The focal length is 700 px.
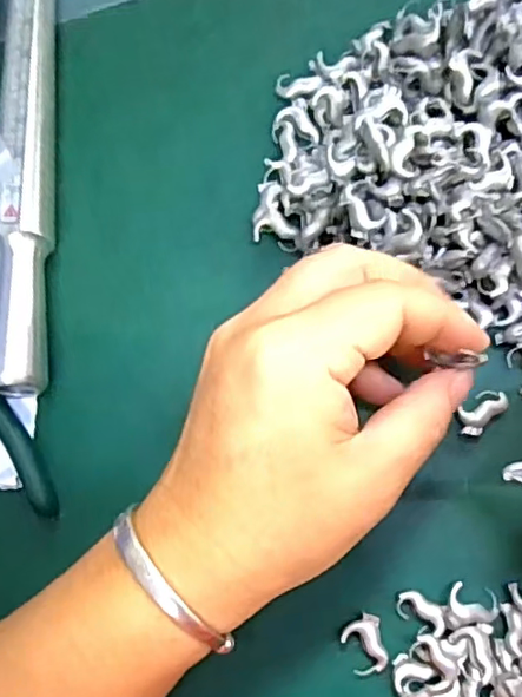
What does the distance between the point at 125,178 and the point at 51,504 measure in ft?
0.444

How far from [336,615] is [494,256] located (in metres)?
0.144

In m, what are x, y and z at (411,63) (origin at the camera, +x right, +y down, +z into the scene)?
(0.059, -0.107, 0.289)

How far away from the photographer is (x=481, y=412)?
0.260 m

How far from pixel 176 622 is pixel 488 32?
243mm

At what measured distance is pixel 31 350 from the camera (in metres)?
0.272

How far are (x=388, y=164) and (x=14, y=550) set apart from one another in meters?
0.204

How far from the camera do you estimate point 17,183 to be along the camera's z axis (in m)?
0.281

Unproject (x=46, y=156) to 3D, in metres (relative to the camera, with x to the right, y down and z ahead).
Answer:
(-0.085, -0.073, 0.295)

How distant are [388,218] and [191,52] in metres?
0.115

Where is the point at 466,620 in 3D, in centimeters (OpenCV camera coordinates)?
(7.4, 9.8, 23.7)

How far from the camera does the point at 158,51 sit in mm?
315

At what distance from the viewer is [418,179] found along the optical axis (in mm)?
265

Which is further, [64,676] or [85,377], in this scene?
[85,377]

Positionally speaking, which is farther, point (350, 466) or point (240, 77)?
point (240, 77)

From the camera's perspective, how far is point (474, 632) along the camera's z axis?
0.237 meters

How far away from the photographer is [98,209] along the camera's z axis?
0.981ft

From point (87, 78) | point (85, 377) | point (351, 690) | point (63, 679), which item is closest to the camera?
point (63, 679)

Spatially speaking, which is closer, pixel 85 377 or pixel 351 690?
pixel 351 690

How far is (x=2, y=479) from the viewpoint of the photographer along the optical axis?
0.270 m

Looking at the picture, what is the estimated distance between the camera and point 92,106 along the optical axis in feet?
1.023

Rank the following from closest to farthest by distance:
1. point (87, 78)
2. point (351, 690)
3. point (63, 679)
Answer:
point (63, 679), point (351, 690), point (87, 78)

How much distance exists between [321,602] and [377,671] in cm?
3.2
